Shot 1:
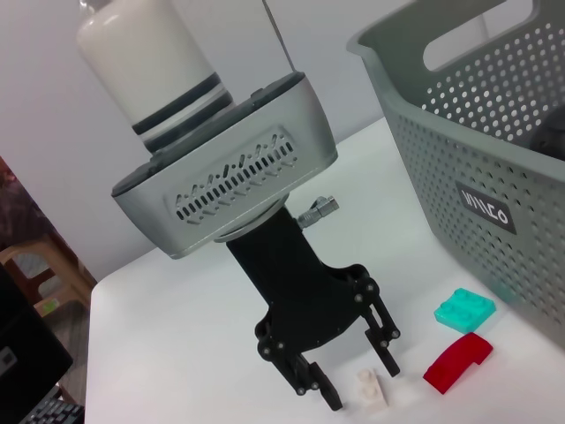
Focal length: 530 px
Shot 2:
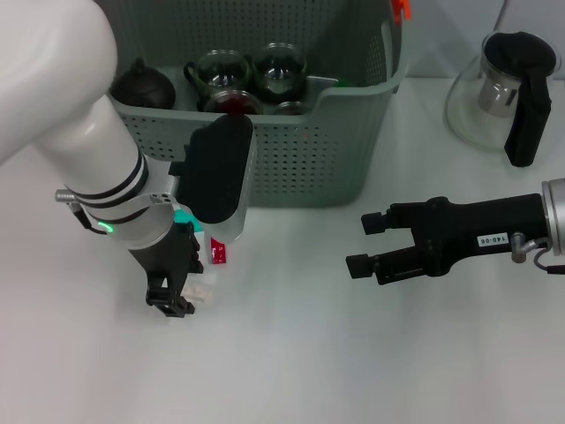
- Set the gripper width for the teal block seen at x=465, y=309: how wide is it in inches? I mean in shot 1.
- About 1.3 inches.
